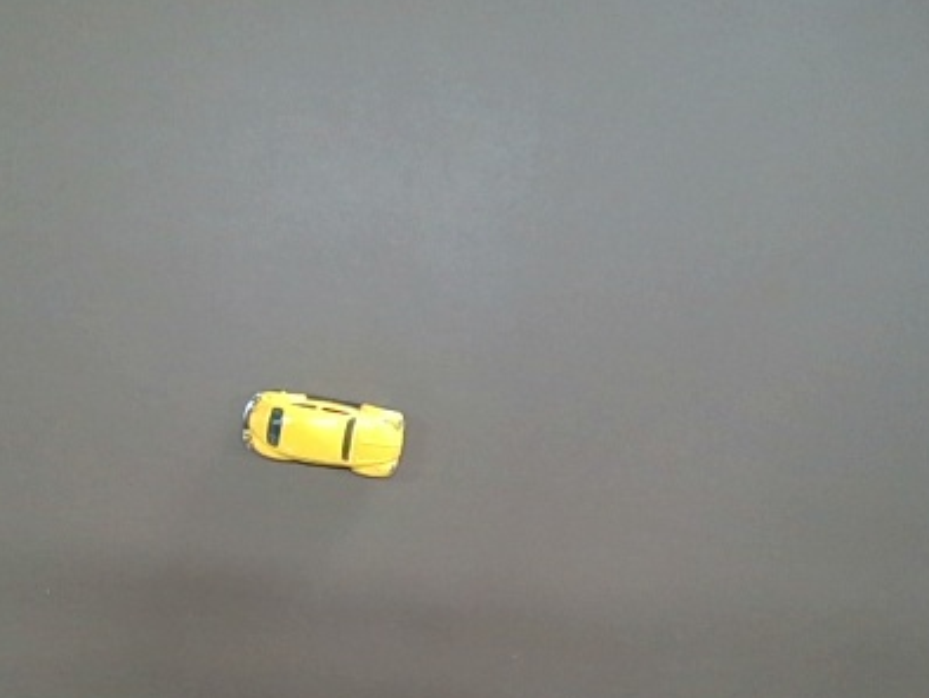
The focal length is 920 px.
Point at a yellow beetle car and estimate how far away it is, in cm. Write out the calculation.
Position in the image: (286, 427)
Edges: (242, 417), (402, 446)
Size in pixels = sqrt((402 - 242)**2 + (446 - 417)**2) = 163 px
Actual size ~ 11.0 cm
Distance = focal length * actual size / size in pixels = 920 * 11.0 / 163 = 62.1 cm
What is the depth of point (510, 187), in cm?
62.2
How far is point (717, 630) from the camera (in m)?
0.654
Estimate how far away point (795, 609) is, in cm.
65.1
